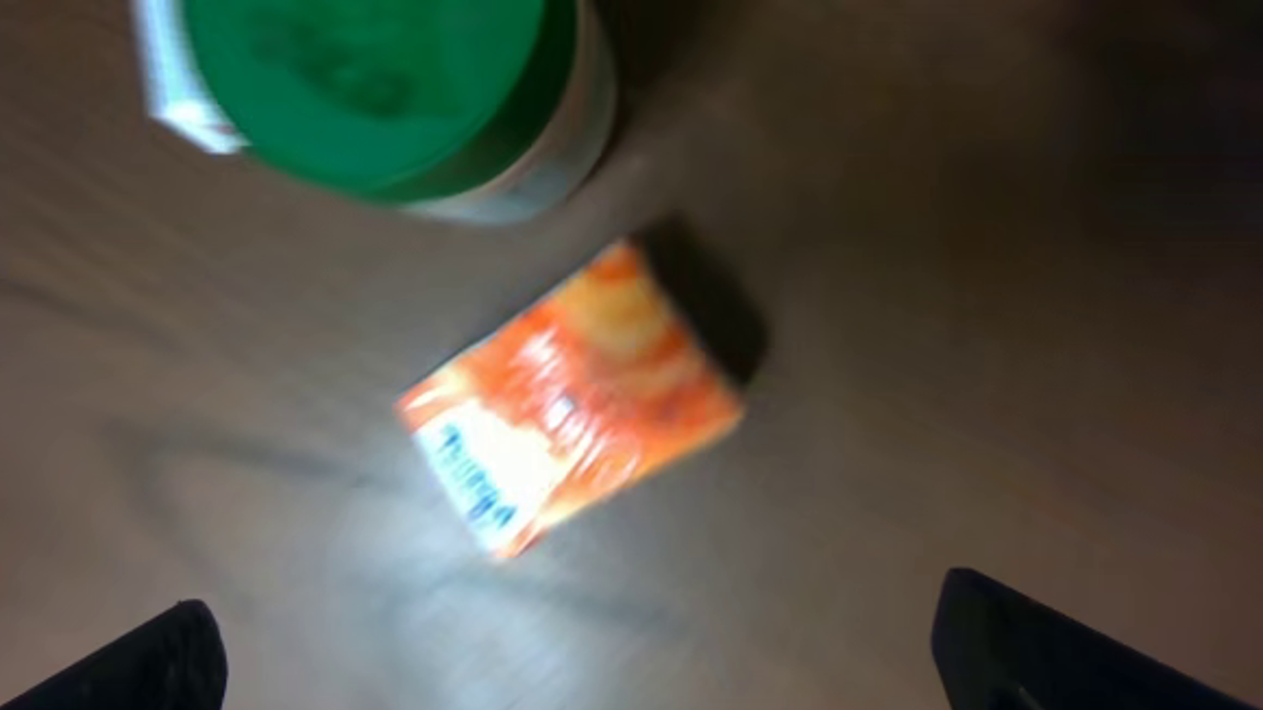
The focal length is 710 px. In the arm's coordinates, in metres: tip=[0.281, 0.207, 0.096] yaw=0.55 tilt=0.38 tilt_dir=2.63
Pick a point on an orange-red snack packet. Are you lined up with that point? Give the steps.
Orange-red snack packet: pixel (589, 395)
Going straight down, the gripper lands at: (634, 476)
Gap right in the picture ≈ -0.008 m
Gap up in the picture ≈ 0.026 m
Picture right, in the arm's axes = (cos(yaw), sin(yaw)) = (cos(0.55), sin(0.55)) = (0.853, 0.523)
Picture up, in the arm's axes = (-sin(yaw), cos(yaw)) = (-0.523, 0.853)
Move = gap right × picture right + gap up × picture up = -0.008 × (0.853, 0.523) + 0.026 × (-0.523, 0.853) = (-0.020, 0.018) m
Target = tip + move = (0.281, 0.207) + (-0.020, 0.018) = (0.261, 0.225) m
Distance to move = √((-0.020)² + 0.018²) = 0.027 m
Lined up (within 0.02 m)? 0.027 ≥ 0.02, so no
